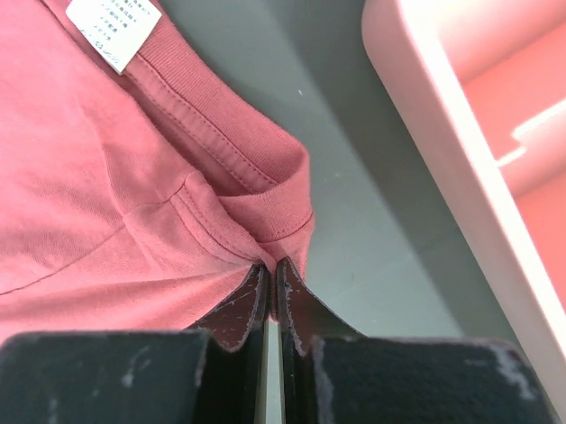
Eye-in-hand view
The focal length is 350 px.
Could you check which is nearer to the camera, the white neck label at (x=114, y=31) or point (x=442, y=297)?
the white neck label at (x=114, y=31)

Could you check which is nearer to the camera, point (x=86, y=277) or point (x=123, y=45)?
point (x=123, y=45)

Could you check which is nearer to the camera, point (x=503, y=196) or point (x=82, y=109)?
point (x=503, y=196)

